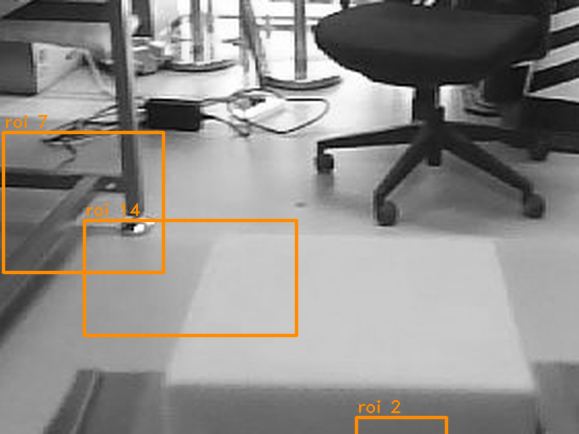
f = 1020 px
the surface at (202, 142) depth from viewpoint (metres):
2.99
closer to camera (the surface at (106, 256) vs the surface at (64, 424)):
surface at (64, 424)
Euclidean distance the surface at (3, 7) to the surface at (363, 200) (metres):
1.13
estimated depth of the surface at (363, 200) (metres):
2.56
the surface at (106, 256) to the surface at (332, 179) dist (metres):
0.66
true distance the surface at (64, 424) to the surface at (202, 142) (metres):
2.91
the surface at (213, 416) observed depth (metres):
0.09
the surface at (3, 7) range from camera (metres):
1.70
